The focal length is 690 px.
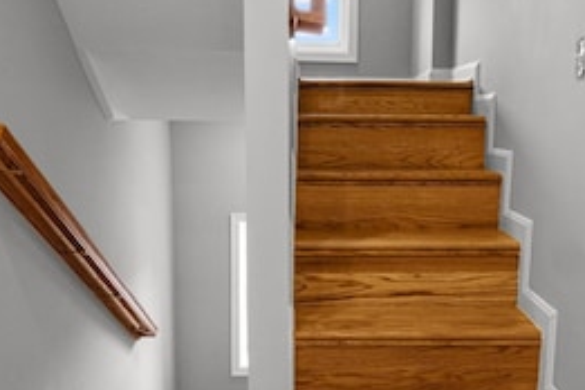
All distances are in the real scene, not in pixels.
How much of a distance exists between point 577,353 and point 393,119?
137cm

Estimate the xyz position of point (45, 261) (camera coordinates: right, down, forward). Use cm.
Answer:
(-95, 26, 278)

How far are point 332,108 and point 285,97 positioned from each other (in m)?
1.18

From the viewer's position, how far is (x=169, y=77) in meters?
3.42

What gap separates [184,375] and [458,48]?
141 inches

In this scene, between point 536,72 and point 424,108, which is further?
point 424,108

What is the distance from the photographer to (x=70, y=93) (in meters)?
3.13

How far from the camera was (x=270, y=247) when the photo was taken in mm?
2112

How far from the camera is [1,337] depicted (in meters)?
2.35

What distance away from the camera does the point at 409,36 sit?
193 inches

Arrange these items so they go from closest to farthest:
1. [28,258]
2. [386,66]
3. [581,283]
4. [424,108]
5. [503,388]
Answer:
[581,283] → [503,388] → [28,258] → [424,108] → [386,66]

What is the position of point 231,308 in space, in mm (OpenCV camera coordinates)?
(-490, 962, 5835)

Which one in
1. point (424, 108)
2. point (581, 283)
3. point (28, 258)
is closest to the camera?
point (581, 283)

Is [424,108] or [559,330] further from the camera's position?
[424,108]

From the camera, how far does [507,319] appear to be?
7.35 feet

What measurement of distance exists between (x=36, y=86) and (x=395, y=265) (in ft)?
4.98

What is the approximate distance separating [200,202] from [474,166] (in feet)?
10.3

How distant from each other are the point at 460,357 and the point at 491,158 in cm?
107

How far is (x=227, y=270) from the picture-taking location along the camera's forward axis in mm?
5789

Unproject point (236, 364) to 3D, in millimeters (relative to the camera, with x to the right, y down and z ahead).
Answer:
(-460, 1452, 5883)

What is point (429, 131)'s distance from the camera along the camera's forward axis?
2.94 m

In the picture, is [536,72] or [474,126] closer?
[536,72]

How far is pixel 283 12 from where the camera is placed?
81.3 inches
